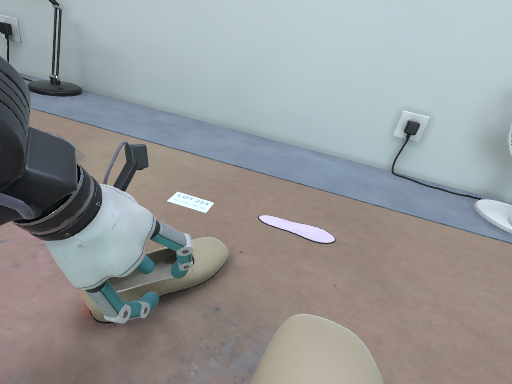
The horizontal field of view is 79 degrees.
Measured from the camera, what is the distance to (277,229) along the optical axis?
619mm

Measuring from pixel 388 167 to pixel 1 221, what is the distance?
1.060 metres

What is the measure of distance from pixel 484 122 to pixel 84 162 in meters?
1.109

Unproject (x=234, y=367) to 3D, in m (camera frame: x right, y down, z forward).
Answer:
(-0.024, 0.200, 0.355)

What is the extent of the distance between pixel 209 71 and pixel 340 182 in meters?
0.589

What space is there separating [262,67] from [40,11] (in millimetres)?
850

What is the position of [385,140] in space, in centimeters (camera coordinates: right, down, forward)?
(42.6, -17.0, 102.7)

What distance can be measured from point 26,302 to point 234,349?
0.844ft

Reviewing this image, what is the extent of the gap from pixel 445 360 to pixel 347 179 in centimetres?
56.3

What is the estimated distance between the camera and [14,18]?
116.3cm

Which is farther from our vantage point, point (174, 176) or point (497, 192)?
point (497, 192)

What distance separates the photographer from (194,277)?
433 millimetres

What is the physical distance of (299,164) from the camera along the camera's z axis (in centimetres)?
95.0

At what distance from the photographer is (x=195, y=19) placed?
101.7 centimetres

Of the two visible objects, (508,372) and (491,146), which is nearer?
(508,372)

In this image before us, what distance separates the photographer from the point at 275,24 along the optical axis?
96.6 centimetres

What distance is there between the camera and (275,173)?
33.65 inches

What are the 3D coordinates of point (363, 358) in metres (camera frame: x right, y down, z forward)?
(0.059, 0.091, 0.171)

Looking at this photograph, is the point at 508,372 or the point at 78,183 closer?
the point at 78,183

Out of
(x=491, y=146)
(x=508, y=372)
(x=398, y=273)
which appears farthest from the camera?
(x=491, y=146)

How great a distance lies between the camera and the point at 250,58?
102.5 cm

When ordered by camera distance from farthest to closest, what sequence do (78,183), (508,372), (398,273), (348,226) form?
(348,226) → (398,273) → (508,372) → (78,183)

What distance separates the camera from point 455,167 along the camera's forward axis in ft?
3.308
